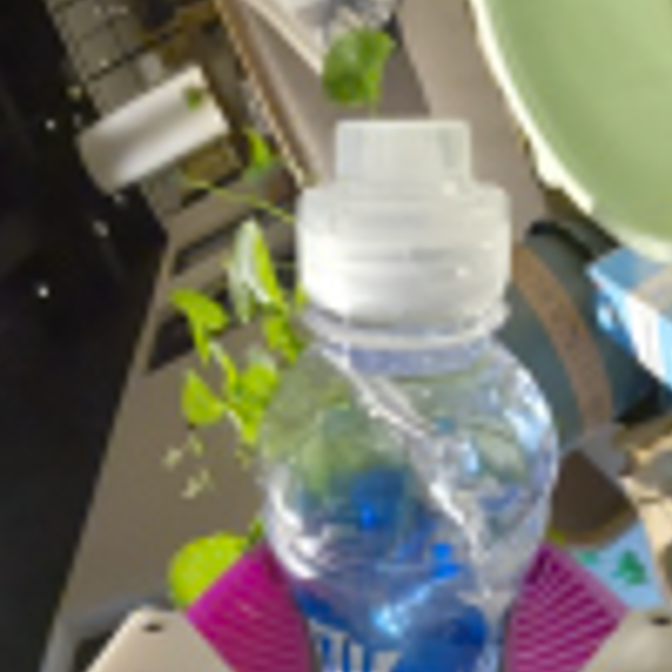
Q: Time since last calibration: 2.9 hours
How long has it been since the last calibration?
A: 2.9 hours
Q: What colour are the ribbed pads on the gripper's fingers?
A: Magenta pink
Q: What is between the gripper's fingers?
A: A clear plastic bottle
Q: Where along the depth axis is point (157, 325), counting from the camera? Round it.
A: 4.4 m.
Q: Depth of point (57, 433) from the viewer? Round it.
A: 2.9 m.
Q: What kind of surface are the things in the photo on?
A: They are on a cluttered greyish-beige surface with a dark area beside it.
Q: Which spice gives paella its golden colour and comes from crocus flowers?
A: Saffron
